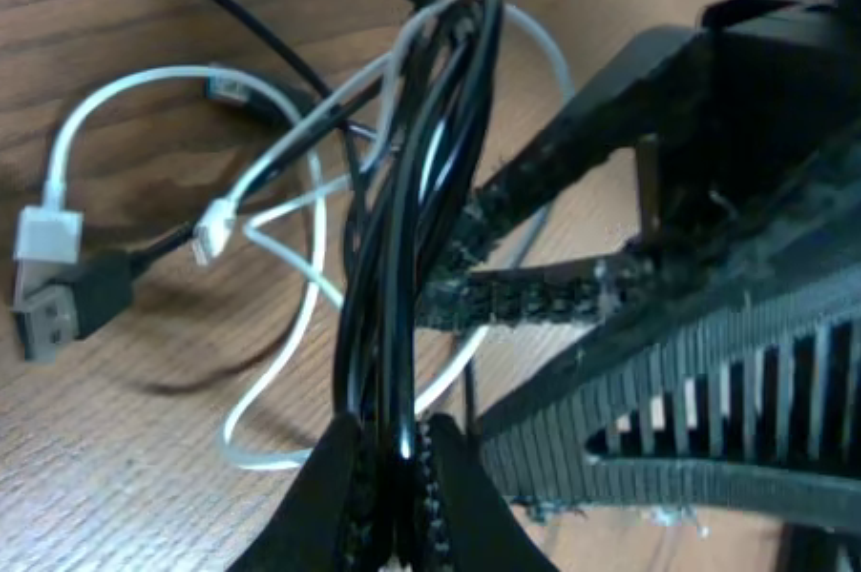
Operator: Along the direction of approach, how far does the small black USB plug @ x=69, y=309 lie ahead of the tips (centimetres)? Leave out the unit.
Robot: 6.1
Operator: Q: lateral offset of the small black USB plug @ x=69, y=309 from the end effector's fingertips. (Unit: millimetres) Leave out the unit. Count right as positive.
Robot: -82
